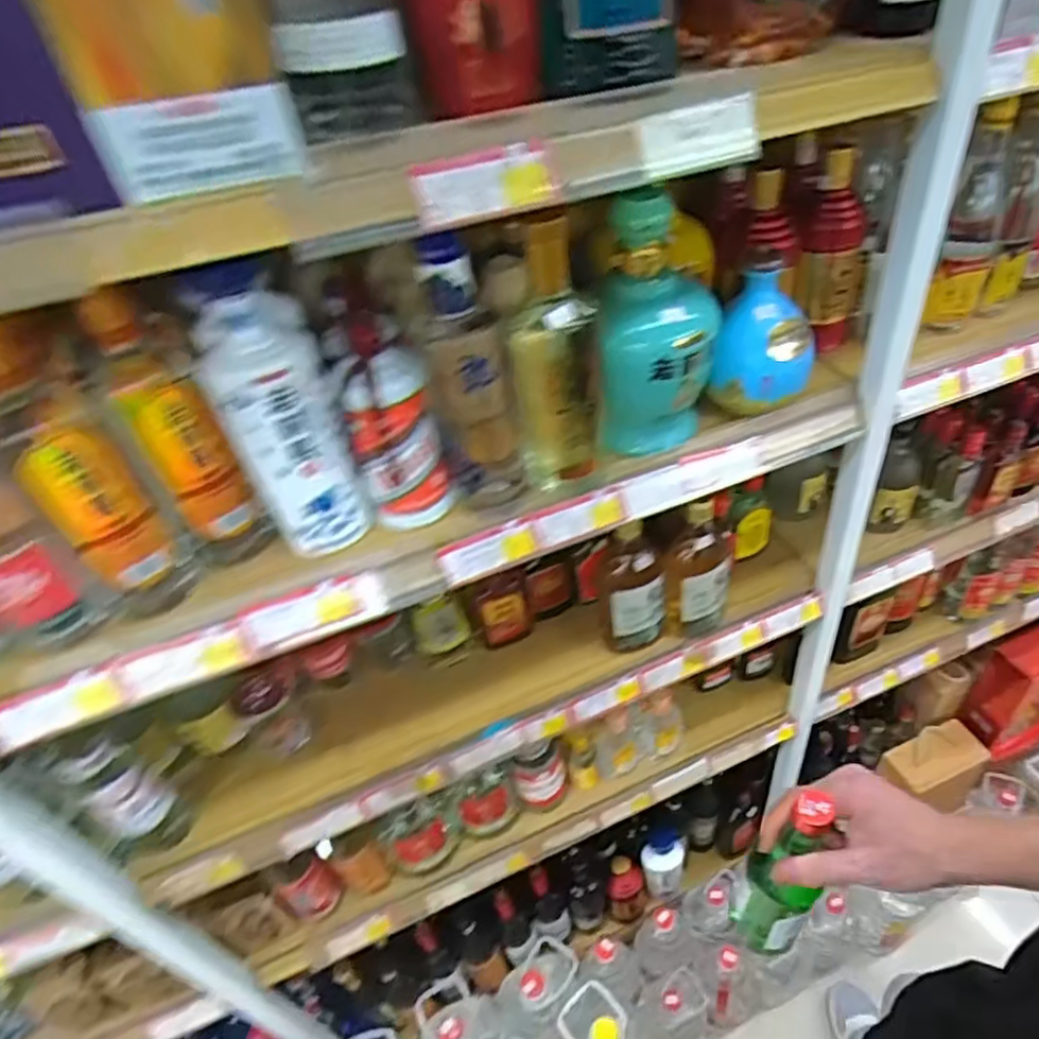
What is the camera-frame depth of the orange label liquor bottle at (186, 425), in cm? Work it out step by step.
Opposite edges: (100, 290), (238, 560)
Actual span across the line of sight ≈ 24.7 cm
Apparent span = √((238 - 100)² + (560 - 290)²) = 303 px
Focal length ≈ 710 px
Depth = focal length × actual span / apparent span = 710 × 24.7 / 303 = 57.9 cm
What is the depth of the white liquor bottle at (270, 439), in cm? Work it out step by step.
Opposite edges: (232, 293), (320, 557)
Actual span across the line of sight ≈ 22.9 cm
Apparent span = √((320 - 232)² + (557 - 293)²) = 278 px
Depth = focal length × actual span / apparent span = 710 × 22.9 / 278 = 58.5 cm
